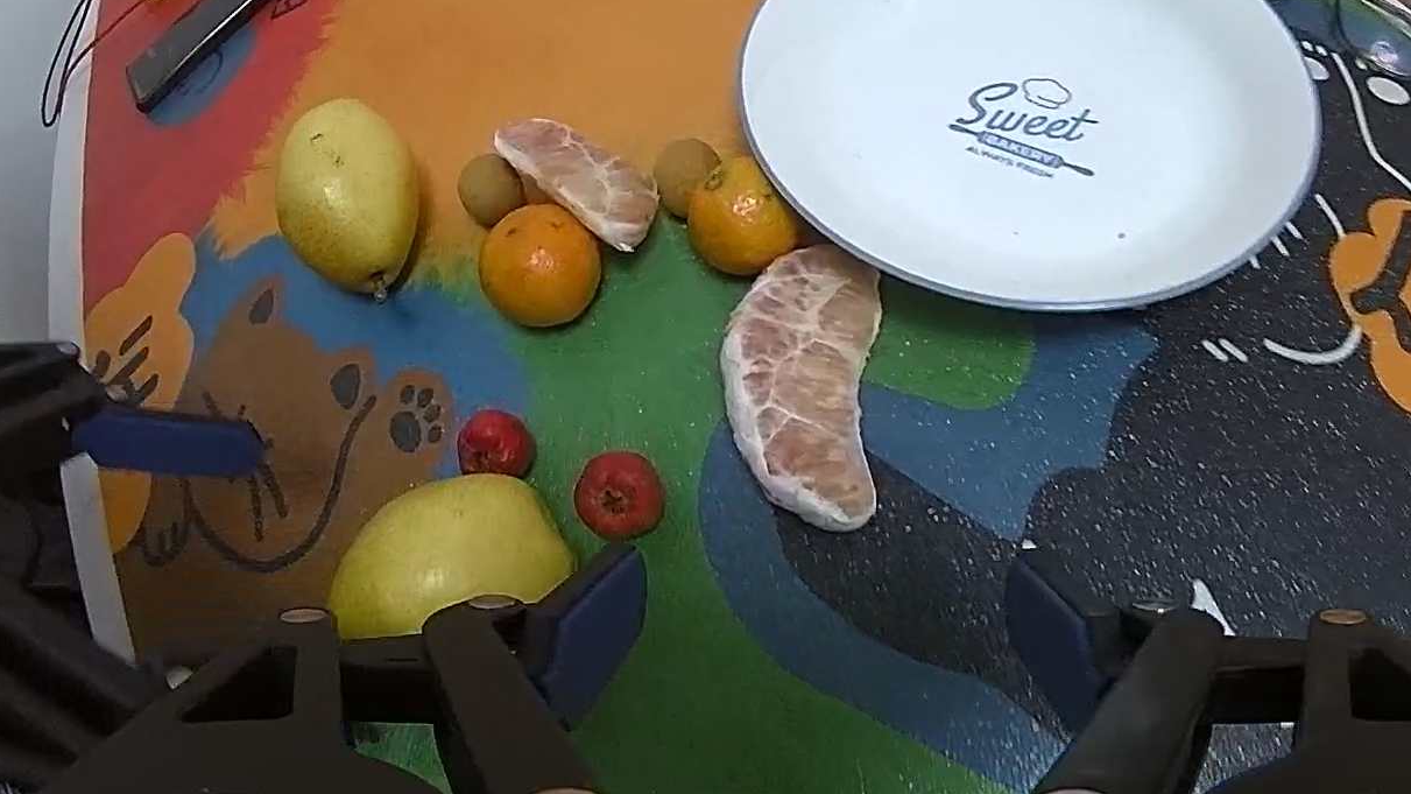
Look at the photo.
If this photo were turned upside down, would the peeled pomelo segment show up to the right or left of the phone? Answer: left
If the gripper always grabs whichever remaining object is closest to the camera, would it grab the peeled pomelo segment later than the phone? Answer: no
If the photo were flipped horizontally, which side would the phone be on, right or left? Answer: right
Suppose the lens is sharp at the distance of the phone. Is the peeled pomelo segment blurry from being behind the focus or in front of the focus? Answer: in front of the focus
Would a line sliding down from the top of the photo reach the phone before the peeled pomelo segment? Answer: yes
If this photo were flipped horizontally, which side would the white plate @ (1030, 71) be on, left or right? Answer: left
